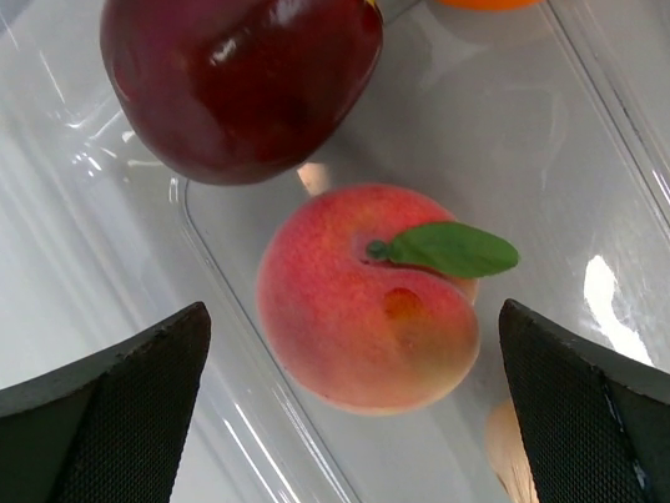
(1) please estimate depth for the surface at (187, 373)
Solution: 13.1 cm
(2) camera to the surface at (444, 421) distance pls
Solution: 20.5 cm
(3) Checking: how far is the surface at (231, 376) from my camera right now?
Solution: 24.0 cm
(4) How far is the surface at (31, 499) from where the picture was taken?
Solution: 7.1 cm
